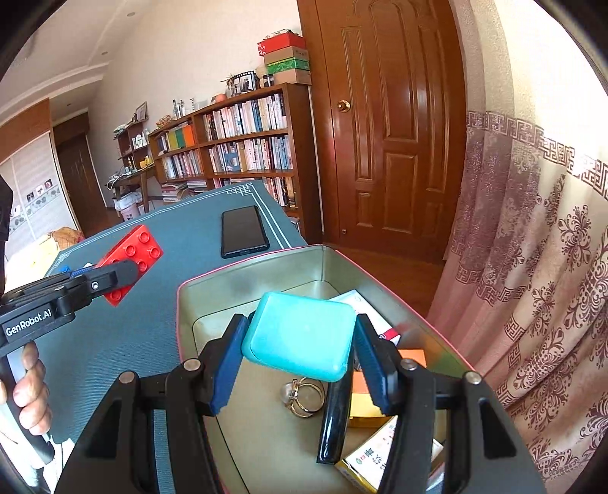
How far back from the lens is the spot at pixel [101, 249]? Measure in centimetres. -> I'd say 45.0 centimetres.
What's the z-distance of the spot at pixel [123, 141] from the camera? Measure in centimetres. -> The spot at pixel [123, 141] sits about 204.4 centimetres away.
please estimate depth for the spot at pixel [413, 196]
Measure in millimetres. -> It's about 1173 millimetres away.
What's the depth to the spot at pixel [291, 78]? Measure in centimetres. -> Around 95.6 centimetres.
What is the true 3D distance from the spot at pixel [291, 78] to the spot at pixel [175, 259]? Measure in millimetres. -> It's about 1131 millimetres.
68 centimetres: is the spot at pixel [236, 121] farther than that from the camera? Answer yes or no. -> Yes
